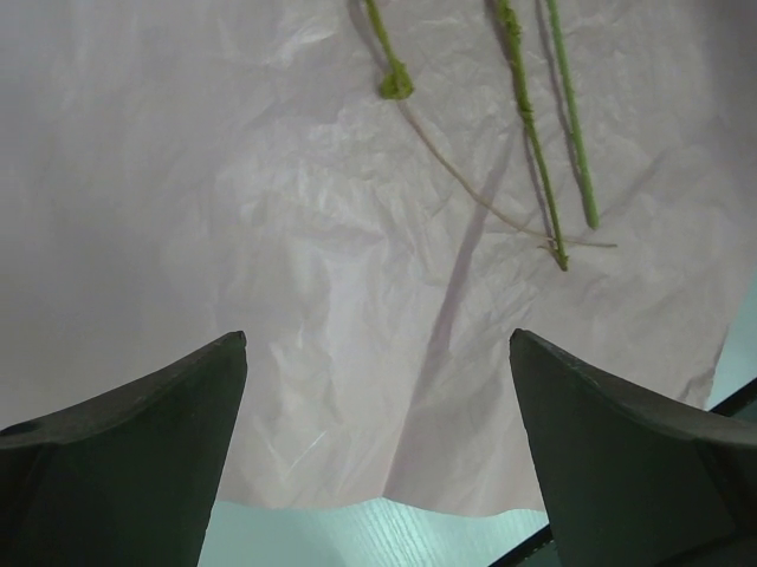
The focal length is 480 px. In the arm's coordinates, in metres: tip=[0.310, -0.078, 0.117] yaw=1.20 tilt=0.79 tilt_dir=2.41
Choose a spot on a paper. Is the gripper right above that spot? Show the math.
Paper: pixel (211, 176)
Where the gripper would land: (289, 282)
Error right in the picture ≈ -0.034 m
Error up in the picture ≈ 0.051 m
Picture right, in the arm's axes = (cos(yaw), sin(yaw)) = (cos(1.20), sin(1.20)) = (0.362, 0.932)
Picture up, in the arm's axes = (-sin(yaw), cos(yaw)) = (-0.932, 0.362)
Move = error right · picture right + error up · picture up = -0.034 · (0.362, 0.932) + 0.051 · (-0.932, 0.362) = (-0.060, -0.013) m
New position = tip + move = (0.310, -0.078) + (-0.060, -0.013) = (0.250, -0.091) m
Length of the move = √((-0.060)² + (-0.013)²) = 0.061 m
Lined up (within 0.02 m)? 0.061 ≥ 0.02, so no
